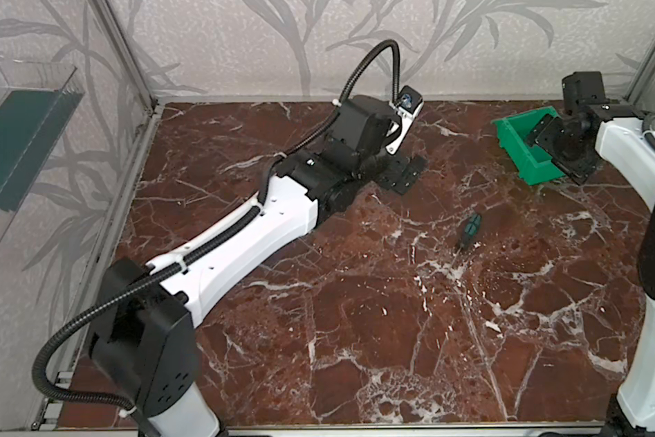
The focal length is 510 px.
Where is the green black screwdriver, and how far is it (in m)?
(474, 224), 0.997 m
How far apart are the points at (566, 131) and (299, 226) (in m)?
0.509
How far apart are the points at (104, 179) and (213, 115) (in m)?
0.272
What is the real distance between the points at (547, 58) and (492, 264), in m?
0.529
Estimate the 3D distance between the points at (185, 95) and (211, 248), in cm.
86.9
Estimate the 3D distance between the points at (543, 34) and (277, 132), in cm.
64.7
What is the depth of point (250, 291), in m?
0.928
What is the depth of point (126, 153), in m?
1.196
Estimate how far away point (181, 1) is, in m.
1.066
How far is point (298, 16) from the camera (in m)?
1.105
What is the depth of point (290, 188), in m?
0.566
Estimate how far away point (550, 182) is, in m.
1.091
